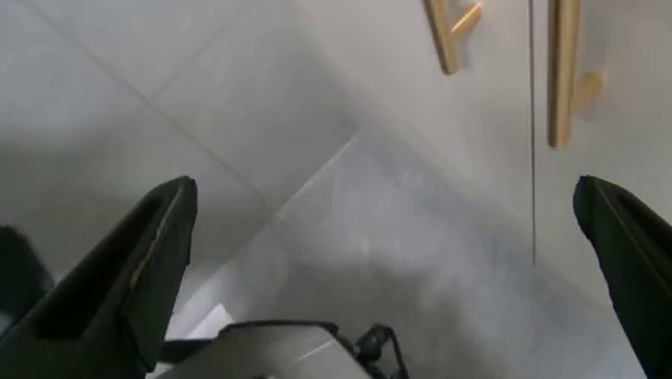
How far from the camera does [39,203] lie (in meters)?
0.690

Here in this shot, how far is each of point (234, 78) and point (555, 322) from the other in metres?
0.594

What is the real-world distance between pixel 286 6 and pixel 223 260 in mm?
508

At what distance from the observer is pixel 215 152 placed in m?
0.791

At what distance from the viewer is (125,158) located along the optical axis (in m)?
0.712

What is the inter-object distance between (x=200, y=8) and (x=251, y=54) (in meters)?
0.105

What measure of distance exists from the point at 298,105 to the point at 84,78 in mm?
333

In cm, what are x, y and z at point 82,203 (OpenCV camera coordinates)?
(-36.2, 2.1, 72.6)

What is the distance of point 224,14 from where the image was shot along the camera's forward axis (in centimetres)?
66.0

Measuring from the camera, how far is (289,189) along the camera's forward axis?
953 millimetres

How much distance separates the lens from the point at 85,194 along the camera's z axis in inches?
28.32

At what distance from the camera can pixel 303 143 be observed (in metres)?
0.899

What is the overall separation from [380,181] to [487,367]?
36.8 centimetres

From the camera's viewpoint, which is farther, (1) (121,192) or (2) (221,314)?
(2) (221,314)

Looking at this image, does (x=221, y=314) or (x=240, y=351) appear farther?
(x=221, y=314)

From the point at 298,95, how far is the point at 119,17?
30.7cm

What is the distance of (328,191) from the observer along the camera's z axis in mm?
978

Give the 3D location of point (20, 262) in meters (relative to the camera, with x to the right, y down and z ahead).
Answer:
(-0.356, 0.083, 0.573)

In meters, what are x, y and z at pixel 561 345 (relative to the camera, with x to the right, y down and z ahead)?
(0.331, 0.230, 0.719)

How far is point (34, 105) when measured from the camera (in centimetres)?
59.4
